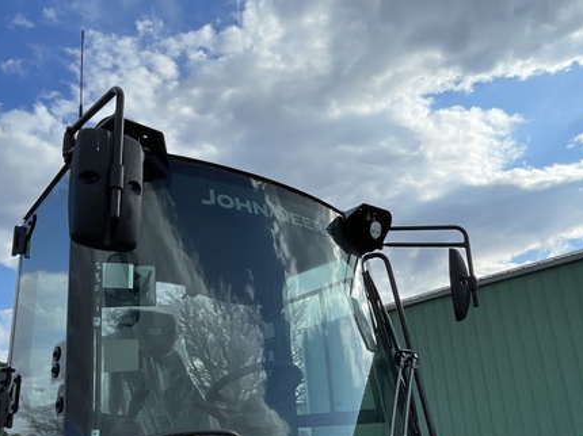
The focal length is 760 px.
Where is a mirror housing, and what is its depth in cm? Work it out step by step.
Location: (105, 191)
Edge pixels: (103, 129), (107, 249)
Size in the image = √((107 − 103)² + (249 − 129)²) = 120 px
Actual size ≈ 35.7 cm
Depth = focal length × actual size ÷ size in the image = 760 × 35.7 ÷ 120 = 226.1 cm
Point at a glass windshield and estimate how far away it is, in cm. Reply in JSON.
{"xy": [244, 343], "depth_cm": 265.5}
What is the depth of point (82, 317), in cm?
250.3
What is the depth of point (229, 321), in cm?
265.1
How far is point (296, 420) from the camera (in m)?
2.604
